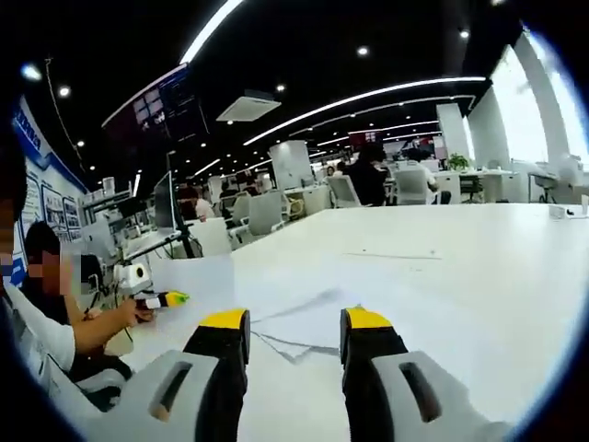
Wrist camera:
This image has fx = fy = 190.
Seen from the camera, the point at (369, 266) lies at a depth of 0.4 m.
Seen from the camera, the point at (338, 229) lies at a depth of 0.8 m.
As far as I can tell, the point at (431, 163) is 2.8 m from the camera.
The straight-line distance between the point at (322, 117) and the point at (431, 163) is 3.4 m.
Of the pair the point at (164, 280) and the point at (322, 117), the one farther out is the point at (322, 117).
The z-distance from the camera to the point at (202, 154) is 5.1 m.
Measured from the camera, the point at (248, 139) is 5.0 m away.
